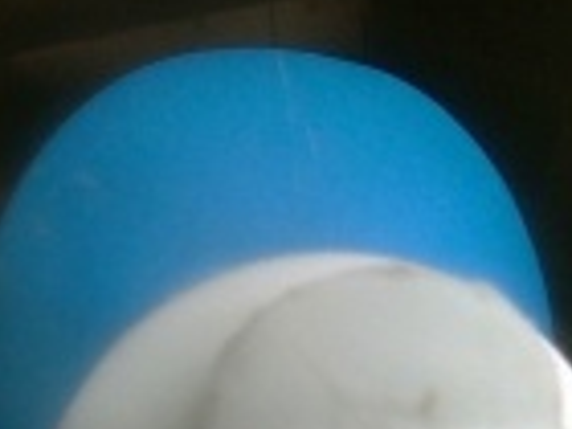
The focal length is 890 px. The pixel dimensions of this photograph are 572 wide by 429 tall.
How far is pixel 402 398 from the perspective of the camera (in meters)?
0.061

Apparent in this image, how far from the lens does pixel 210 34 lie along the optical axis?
0.228 meters

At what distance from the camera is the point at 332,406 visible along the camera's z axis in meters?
0.061

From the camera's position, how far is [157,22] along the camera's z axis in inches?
8.68

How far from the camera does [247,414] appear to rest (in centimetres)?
6.0

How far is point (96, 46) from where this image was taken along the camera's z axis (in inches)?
8.65

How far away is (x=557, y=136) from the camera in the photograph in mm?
125
